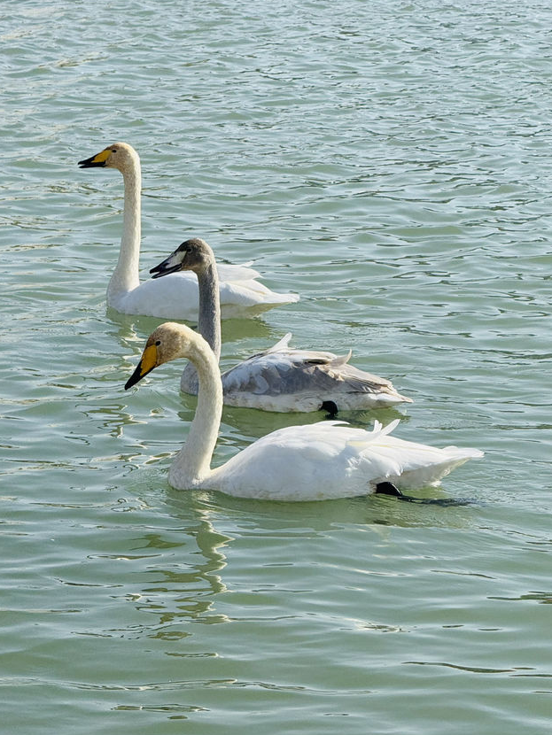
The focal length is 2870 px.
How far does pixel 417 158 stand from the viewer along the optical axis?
2930 cm

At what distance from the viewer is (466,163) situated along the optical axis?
2880 centimetres

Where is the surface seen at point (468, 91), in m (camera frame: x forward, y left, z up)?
(34.19, -2.29, 3.29)

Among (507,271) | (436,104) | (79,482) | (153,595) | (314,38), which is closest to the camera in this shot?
(153,595)

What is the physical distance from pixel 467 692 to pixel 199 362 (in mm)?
4652

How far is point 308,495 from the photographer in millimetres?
14712

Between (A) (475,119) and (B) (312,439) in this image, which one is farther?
(A) (475,119)

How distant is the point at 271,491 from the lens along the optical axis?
14696 mm

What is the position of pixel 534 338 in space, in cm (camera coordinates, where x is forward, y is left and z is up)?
(2005, -181, 20)

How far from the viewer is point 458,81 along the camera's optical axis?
115ft

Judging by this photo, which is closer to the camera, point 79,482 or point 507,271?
point 79,482

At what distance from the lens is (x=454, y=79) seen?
35.3 metres

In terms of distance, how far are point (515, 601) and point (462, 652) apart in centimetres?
97

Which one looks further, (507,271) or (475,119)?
(475,119)

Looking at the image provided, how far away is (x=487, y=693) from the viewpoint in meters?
11.2

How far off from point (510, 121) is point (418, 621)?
1983 centimetres

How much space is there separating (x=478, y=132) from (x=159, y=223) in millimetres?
6003

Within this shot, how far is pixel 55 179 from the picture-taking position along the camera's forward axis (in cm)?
2778

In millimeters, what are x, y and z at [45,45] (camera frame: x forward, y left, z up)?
(37901, 3042, 4253)

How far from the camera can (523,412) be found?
57.0ft

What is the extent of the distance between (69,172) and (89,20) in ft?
42.6

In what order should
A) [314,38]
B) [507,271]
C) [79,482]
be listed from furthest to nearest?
[314,38] > [507,271] > [79,482]

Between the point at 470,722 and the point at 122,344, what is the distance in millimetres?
9991
